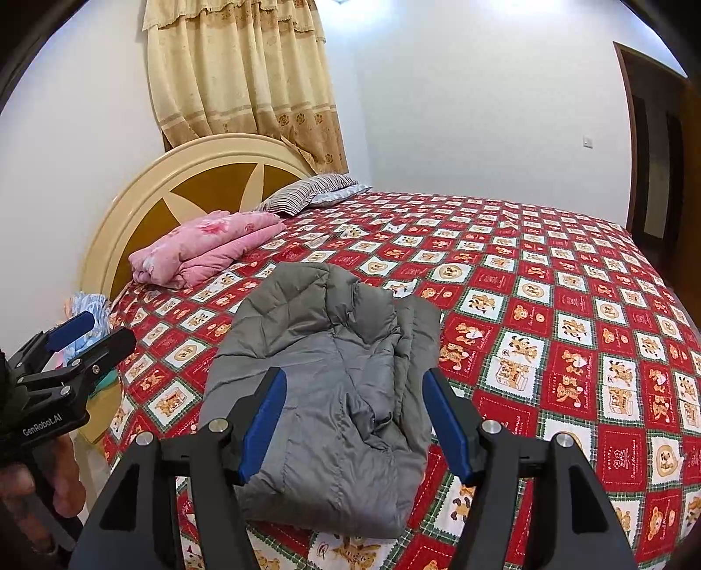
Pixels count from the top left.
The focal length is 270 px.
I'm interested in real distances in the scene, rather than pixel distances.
What distance separates the spot at x=189, y=451 from the spot at x=298, y=169?
=> ~190 cm
Tell me the distance between the camera and the spot at x=456, y=318.
=> ~46 cm
Between the spot at x=226, y=153 and the spot at x=429, y=318, which is nearer the lens?
=> The spot at x=429, y=318
Distance to the spot at x=298, y=169 exceeds distance to the spot at x=189, y=451 by how much?
=> ~161 cm
Any idea how far the spot at x=377, y=126 is from the spot at x=429, y=318?
=> ~249 cm
the depth at the spot at x=377, y=126?
=> ~217 cm
Estimate the distance between the camera and the spot at x=400, y=197.
=> ~141 cm
